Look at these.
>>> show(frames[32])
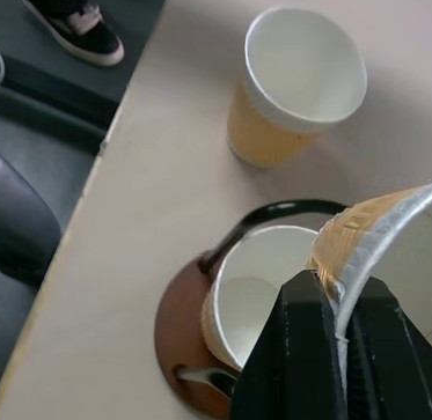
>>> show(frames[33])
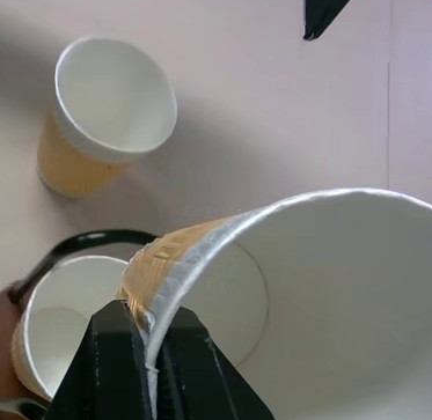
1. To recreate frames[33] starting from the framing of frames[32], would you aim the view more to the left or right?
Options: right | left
right
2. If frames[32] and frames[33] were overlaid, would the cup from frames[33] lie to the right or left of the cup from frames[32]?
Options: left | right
left
